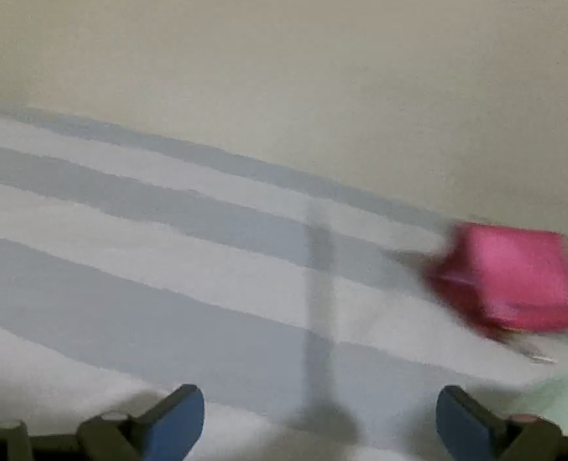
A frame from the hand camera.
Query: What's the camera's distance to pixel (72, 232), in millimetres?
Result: 270 millimetres.
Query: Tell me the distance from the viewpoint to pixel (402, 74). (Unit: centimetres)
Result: 39.0 centimetres.
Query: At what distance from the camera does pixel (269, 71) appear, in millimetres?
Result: 410 millimetres.
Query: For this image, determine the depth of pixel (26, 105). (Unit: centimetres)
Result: 46.1 centimetres.
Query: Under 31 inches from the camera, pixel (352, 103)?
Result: Yep.
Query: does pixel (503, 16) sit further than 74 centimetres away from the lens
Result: Nope.
